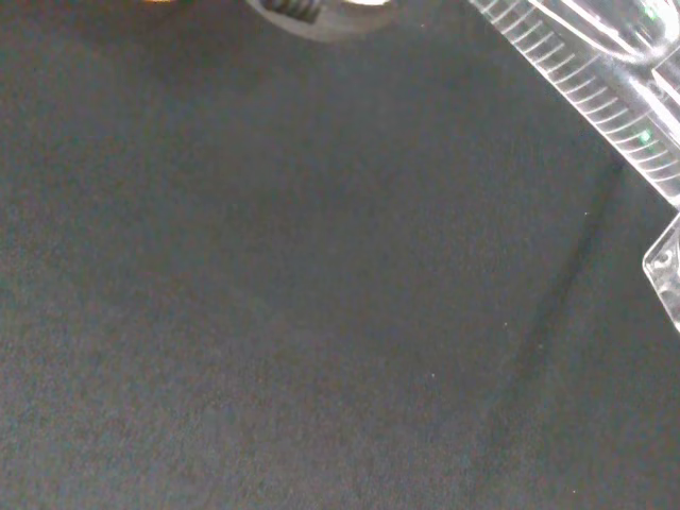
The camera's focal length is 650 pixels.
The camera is 26 centimetres above the work surface.
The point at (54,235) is 0 centimetres above the work surface.
